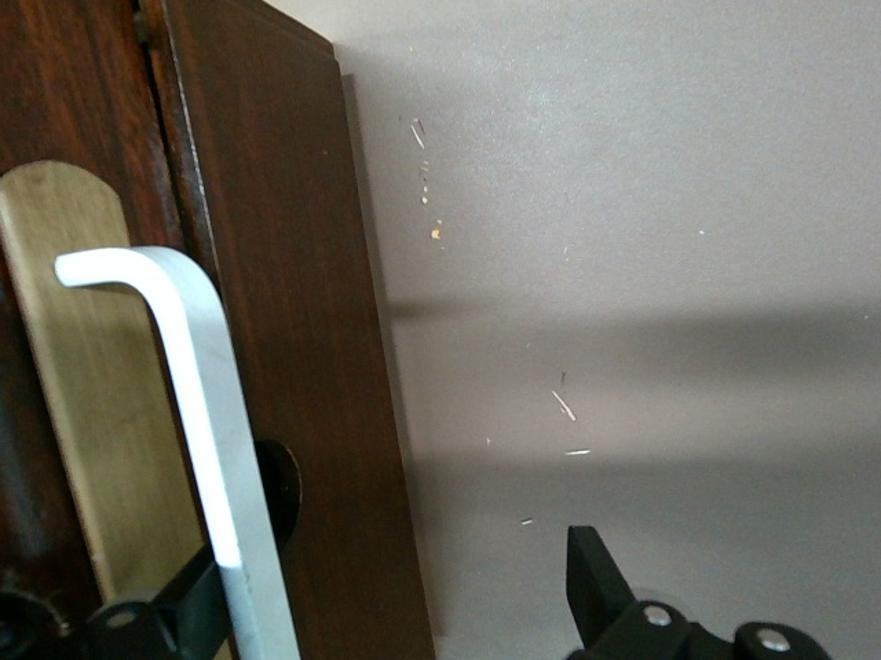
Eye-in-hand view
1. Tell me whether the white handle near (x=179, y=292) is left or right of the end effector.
left
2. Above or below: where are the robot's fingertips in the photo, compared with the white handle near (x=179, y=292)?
below
